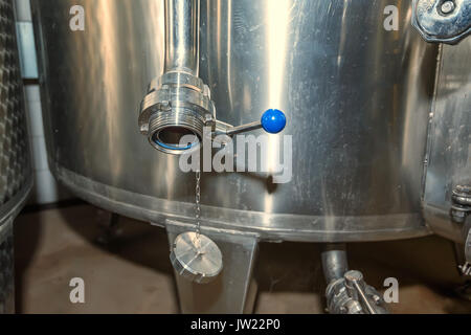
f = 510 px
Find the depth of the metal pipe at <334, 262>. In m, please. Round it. Roughly 1.01 m from the viewpoint.
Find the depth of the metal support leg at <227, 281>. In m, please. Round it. Roughly 0.97 m from the viewpoint.
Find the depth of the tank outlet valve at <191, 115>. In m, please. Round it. Roughly 0.74 m from the viewpoint.
